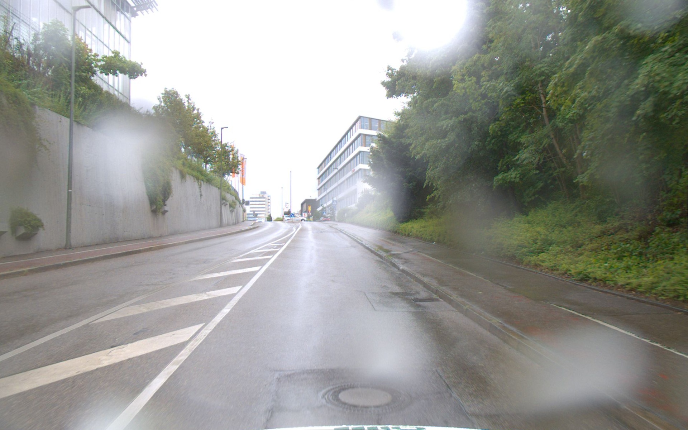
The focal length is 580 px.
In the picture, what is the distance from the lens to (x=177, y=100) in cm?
4550

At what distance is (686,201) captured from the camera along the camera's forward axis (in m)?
14.8

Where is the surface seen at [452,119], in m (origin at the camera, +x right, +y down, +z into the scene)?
(4.56, -3.90, 25.71)

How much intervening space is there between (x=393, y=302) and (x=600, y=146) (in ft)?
13.8

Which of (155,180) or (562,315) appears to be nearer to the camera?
(562,315)

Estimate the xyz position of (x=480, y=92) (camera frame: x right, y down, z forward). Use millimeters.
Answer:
(4659, -4040, 20562)

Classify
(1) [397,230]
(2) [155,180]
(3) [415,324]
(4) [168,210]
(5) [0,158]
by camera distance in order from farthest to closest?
(1) [397,230] > (4) [168,210] > (2) [155,180] > (5) [0,158] > (3) [415,324]

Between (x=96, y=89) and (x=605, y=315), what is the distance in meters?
24.7

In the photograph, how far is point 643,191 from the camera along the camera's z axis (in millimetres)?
16539

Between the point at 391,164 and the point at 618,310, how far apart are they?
28.7 metres

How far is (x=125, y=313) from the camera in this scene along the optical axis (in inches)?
343

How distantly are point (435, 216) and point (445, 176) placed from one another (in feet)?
34.0

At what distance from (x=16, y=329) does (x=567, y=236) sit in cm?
1263

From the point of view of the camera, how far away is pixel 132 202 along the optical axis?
2680 centimetres

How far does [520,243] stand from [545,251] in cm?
68

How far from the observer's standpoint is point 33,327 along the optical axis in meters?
7.64

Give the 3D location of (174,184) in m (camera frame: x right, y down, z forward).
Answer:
(-10.38, -1.51, 34.26)

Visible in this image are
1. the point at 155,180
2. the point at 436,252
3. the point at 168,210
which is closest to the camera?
the point at 436,252

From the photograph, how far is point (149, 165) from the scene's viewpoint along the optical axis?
97.2 feet

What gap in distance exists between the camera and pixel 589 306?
28.5 ft

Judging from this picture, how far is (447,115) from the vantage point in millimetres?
24647

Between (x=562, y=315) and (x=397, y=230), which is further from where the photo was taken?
(x=397, y=230)

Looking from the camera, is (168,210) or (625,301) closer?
(625,301)
